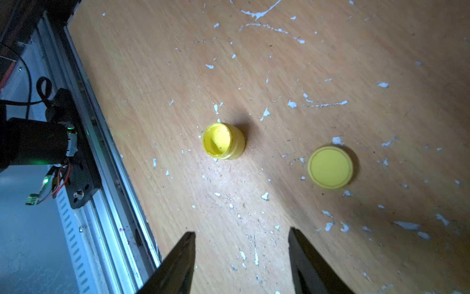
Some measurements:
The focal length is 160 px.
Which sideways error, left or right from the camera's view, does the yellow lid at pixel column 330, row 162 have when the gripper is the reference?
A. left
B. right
B
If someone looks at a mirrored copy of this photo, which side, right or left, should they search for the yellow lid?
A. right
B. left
B
